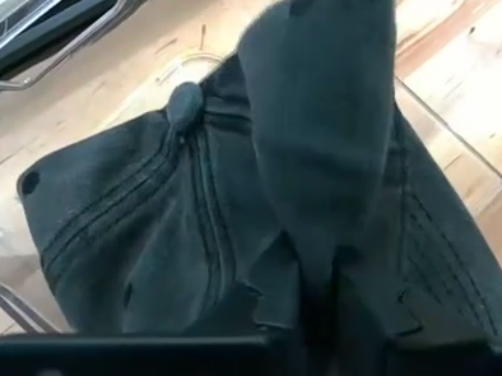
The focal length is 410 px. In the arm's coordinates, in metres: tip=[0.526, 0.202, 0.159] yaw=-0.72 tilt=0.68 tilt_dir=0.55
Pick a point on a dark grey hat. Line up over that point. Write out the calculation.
Dark grey hat: at (292, 230)
Where the gripper would land: (246, 282)
Gap right in the image ≈ -0.010 m, after correcting for the viewing angle (in raw pixels, the point is right of the landing spot)
Gap up in the image ≈ 0.004 m
Image right, in the arm's axes = (cos(yaw), sin(yaw)) = (cos(-0.72), sin(-0.72)) = (0.752, -0.659)
Image up, in the arm's axes = (-sin(yaw), cos(yaw)) = (0.659, 0.752)
Move = gap right × image right + gap up × image up = -0.010 × (0.752, -0.659) + 0.004 × (0.659, 0.752) = (-0.005, 0.010) m
New position = tip + move = (0.526, 0.202) + (-0.005, 0.010) = (0.521, 0.212) m
Distance to move = √((-0.005)² + 0.010²) = 0.011 m
Lined up before the move (within 0.02 m)? 0.011 < 0.02, so yes
